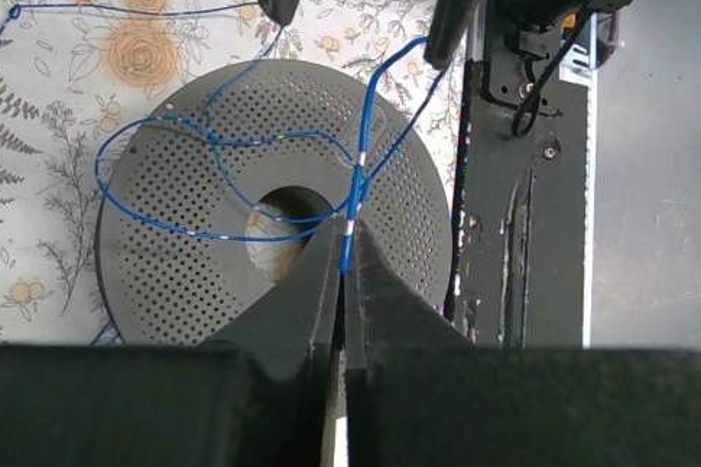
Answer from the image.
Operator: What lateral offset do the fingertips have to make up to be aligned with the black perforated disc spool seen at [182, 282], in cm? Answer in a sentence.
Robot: The left/right gap between the gripper fingers and the black perforated disc spool seen at [182, 282] measures 8cm left.
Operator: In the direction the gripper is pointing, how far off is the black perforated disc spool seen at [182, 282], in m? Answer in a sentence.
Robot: Looking down the gripper's axis, the fingertips are behind the black perforated disc spool seen at [182, 282] by 0.07m.
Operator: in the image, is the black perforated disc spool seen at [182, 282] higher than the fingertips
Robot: No.
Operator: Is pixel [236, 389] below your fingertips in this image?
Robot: Yes.
